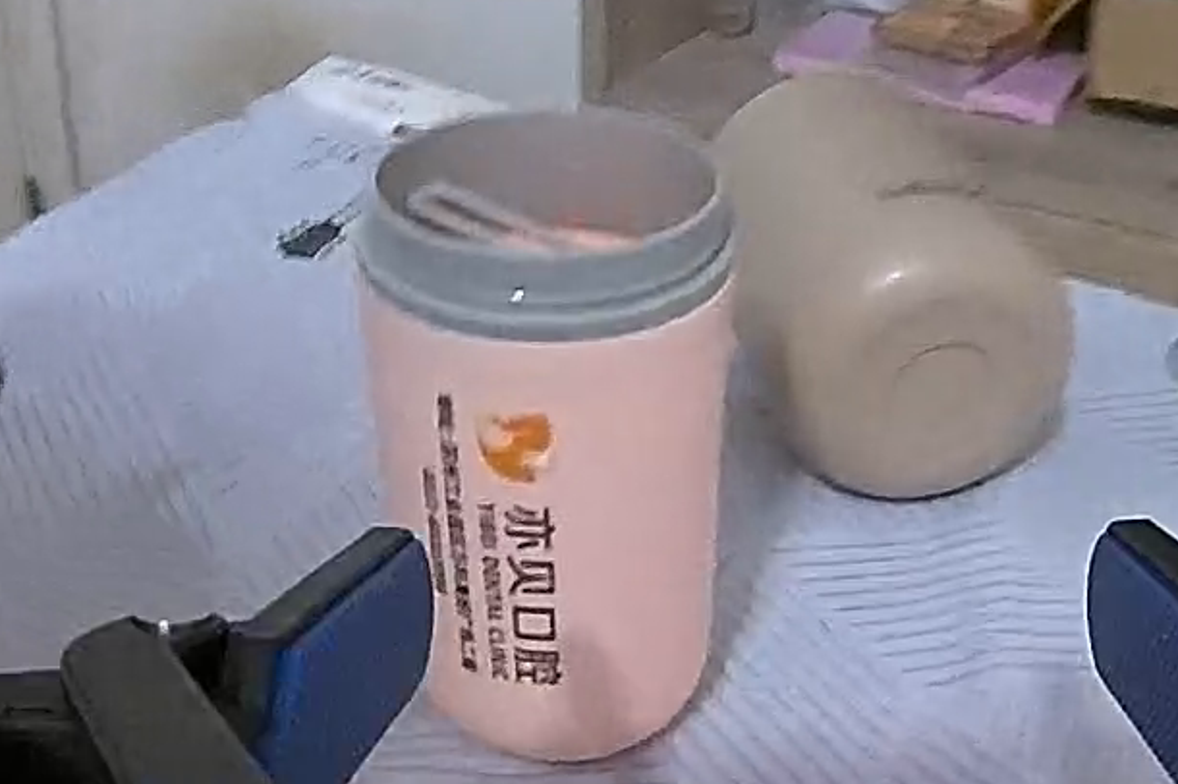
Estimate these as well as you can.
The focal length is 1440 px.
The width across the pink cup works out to 0.06 m.
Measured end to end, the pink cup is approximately 0.12 m.
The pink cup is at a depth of 0.21 m.
